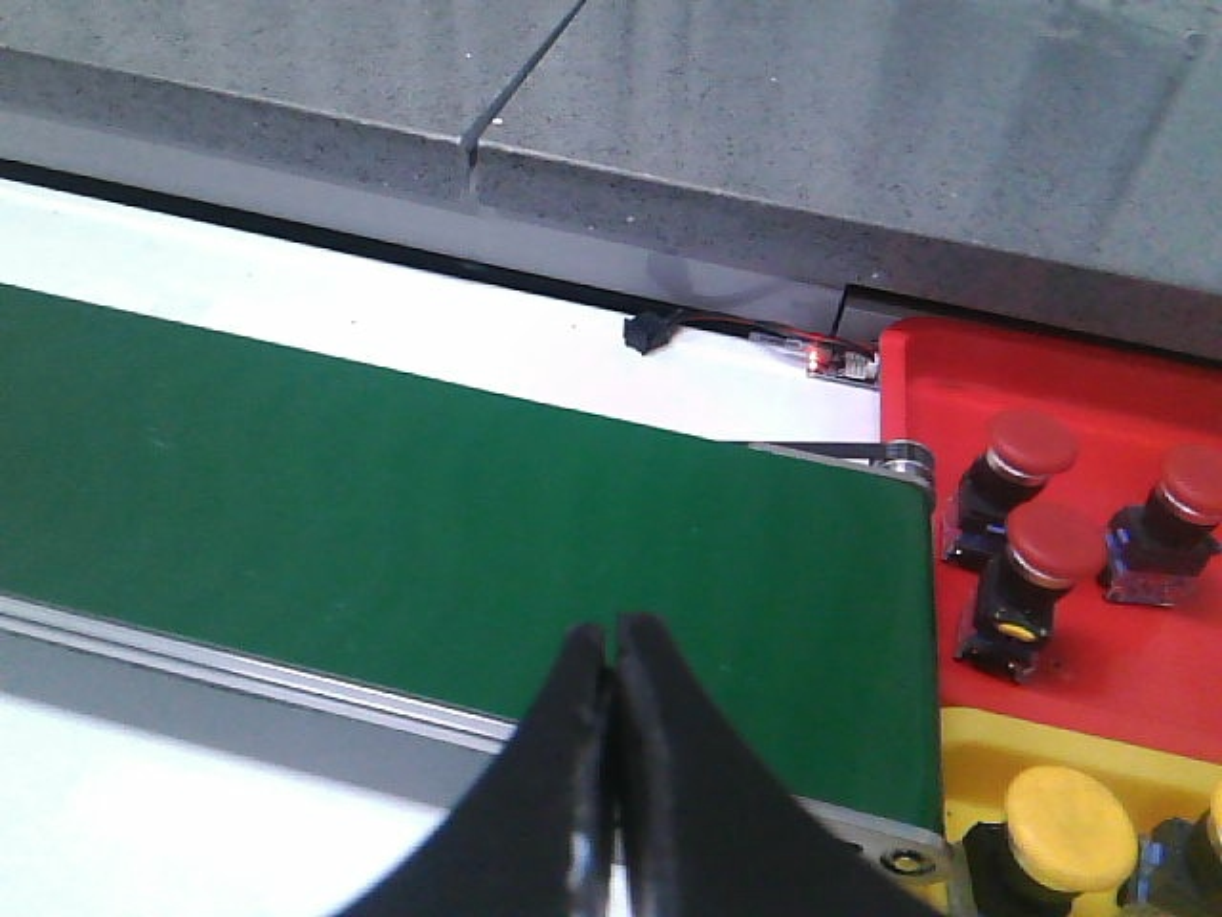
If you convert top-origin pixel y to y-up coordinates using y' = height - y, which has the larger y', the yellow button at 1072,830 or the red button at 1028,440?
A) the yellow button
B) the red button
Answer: B)
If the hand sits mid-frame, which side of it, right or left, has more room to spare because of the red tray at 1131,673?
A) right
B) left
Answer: B)
